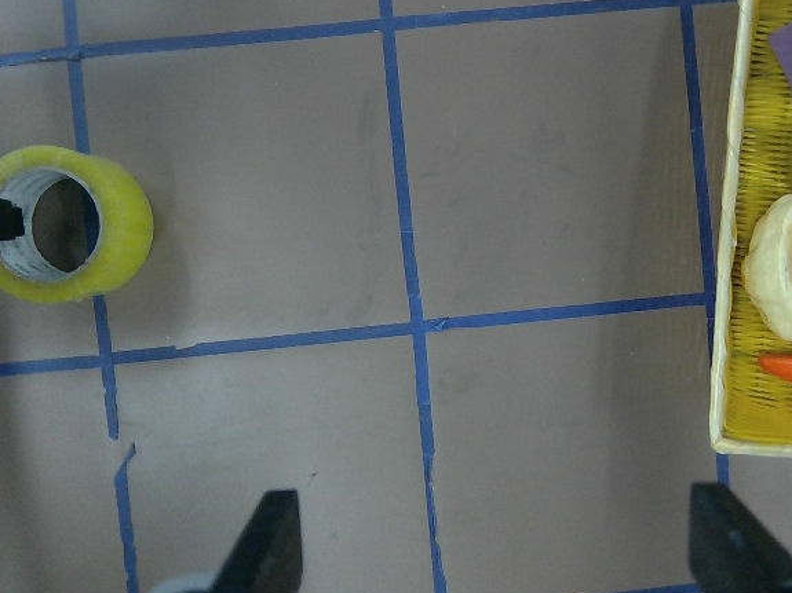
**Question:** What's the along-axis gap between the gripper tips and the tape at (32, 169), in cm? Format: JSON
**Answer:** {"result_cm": 29.3}

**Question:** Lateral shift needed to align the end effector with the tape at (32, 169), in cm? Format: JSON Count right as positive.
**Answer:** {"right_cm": -30.1}

